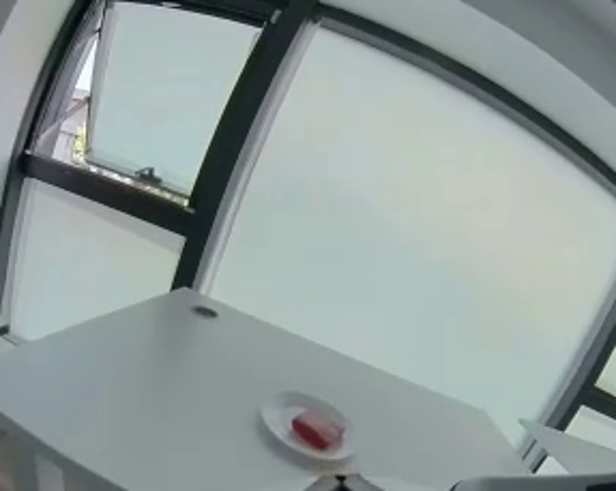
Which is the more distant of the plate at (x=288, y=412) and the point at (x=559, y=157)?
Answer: point at (x=559, y=157)
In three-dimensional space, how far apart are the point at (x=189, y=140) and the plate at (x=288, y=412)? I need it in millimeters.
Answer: 1125
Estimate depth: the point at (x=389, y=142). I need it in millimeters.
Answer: 1097
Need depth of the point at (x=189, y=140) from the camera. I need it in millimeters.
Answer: 1239
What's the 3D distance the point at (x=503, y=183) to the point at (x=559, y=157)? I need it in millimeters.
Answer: 280
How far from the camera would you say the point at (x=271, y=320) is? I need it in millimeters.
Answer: 1136
